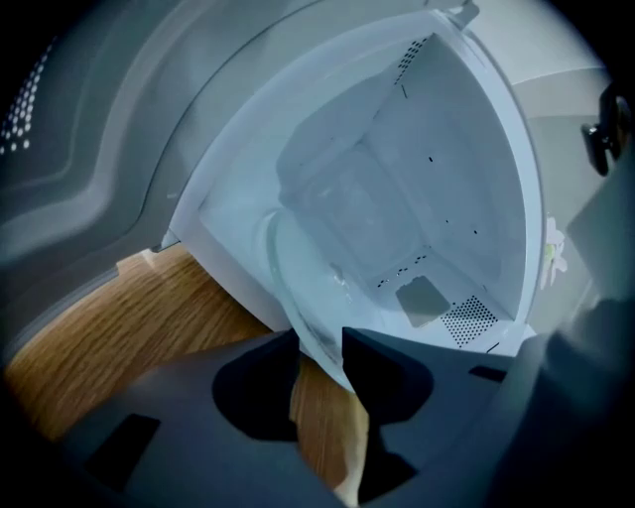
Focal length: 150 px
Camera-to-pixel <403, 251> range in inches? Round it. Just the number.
13

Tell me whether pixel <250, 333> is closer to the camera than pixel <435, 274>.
yes

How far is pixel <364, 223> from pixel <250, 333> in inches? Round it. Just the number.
11

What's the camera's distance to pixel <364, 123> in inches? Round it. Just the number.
6

